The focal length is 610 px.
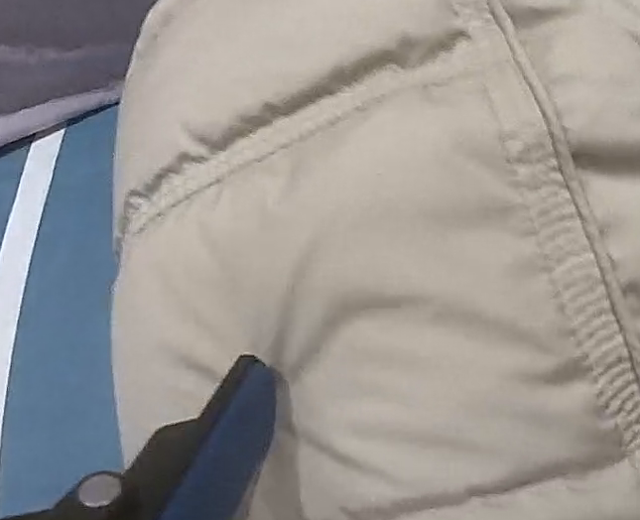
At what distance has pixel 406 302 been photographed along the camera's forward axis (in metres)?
0.108

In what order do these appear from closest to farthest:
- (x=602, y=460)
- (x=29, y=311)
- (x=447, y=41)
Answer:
(x=602, y=460) < (x=447, y=41) < (x=29, y=311)

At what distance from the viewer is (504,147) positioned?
0.105 m

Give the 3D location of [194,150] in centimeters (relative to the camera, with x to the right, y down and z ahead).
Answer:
(-2.9, -2.4, 13.5)

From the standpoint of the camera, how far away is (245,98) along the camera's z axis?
129 millimetres

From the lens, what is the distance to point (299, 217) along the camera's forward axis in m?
0.118

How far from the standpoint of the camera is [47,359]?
292 millimetres

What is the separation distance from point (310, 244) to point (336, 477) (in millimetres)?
44

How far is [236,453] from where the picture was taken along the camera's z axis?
0.326 ft

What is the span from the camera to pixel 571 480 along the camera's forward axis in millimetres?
95

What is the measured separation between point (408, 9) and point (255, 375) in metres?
0.078

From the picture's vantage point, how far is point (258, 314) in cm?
12.1

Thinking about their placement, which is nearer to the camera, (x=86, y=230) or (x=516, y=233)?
(x=516, y=233)

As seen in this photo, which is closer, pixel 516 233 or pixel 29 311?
pixel 516 233

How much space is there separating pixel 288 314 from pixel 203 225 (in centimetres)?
2.9

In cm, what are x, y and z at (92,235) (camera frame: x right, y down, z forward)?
(-13.3, -1.2, 33.6)

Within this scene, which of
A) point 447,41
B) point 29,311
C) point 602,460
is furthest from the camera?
point 29,311

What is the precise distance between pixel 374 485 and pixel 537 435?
31mm

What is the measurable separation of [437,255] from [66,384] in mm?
238

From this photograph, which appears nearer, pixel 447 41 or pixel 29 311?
pixel 447 41

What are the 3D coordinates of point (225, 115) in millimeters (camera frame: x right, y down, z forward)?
(-22, -31, 131)

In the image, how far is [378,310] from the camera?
11.1cm
